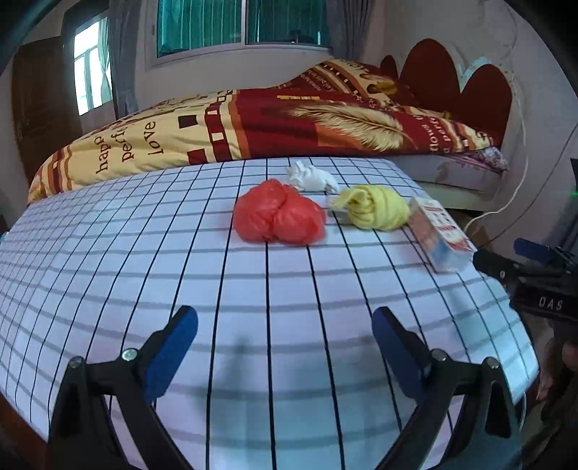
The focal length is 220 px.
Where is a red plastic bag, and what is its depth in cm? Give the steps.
Position in the image: (271, 213)
Edges: (234, 208), (325, 215)
Apparent size = √((325 − 234)² + (215 − 208)²) = 91 px
Actual size ≈ 10.2 cm
Depth = focal length × actual size / apparent size = 220 × 10.2 / 91 = 24.7 cm
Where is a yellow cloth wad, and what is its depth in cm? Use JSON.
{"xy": [374, 206], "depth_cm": 23.9}
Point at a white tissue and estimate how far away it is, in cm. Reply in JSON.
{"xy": [306, 176], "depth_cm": 31.6}
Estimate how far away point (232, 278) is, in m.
0.214
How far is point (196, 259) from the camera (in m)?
0.233
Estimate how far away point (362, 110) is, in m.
0.486
